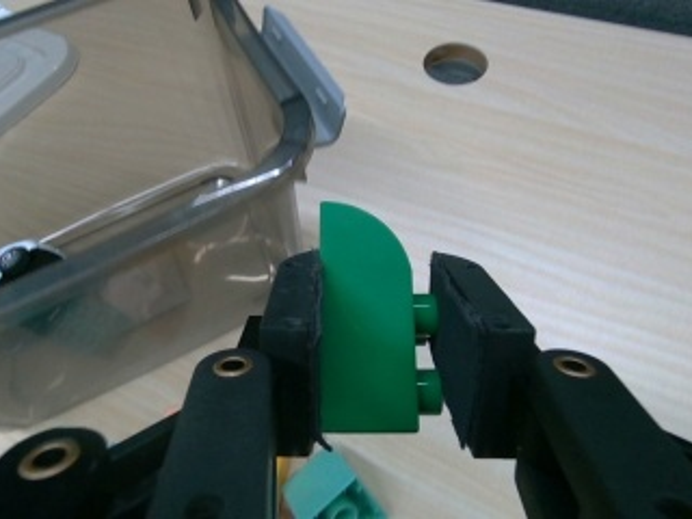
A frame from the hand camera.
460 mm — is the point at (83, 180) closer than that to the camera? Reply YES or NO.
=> YES
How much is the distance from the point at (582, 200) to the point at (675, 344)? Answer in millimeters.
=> 100 mm
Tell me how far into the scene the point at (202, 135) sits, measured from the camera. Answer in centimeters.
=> 32.0 cm
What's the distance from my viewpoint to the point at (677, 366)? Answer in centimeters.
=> 24.7 cm
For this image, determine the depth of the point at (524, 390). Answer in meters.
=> 0.076 m
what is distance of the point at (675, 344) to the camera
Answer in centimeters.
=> 25.2 cm
